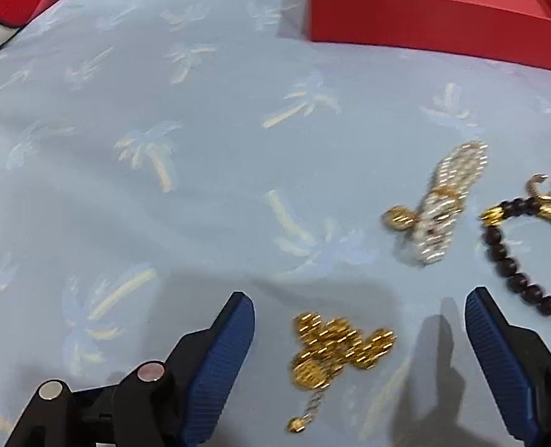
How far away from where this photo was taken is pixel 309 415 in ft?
0.366

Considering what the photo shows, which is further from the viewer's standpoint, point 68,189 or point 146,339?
point 68,189

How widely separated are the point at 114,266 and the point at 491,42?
0.895 ft

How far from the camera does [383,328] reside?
12.7 cm

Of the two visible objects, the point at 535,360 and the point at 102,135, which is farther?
the point at 102,135

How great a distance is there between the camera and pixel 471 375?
11.2cm

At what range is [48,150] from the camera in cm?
19.6

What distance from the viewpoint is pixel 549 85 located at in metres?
0.210

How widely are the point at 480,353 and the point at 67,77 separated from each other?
0.308 meters

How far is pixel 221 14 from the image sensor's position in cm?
28.1

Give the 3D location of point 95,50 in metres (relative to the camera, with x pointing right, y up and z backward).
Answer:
(-0.158, 0.136, -0.268)

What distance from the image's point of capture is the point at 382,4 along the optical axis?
210 mm

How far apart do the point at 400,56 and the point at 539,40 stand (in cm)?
11.0

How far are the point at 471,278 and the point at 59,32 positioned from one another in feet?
1.331

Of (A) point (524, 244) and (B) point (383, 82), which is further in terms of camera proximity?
(B) point (383, 82)

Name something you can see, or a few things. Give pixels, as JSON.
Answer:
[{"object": "gold bead bracelet", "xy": [341, 346]}]

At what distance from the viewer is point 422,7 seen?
0.670 ft

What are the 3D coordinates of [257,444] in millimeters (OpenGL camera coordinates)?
(-9, -71, -107)
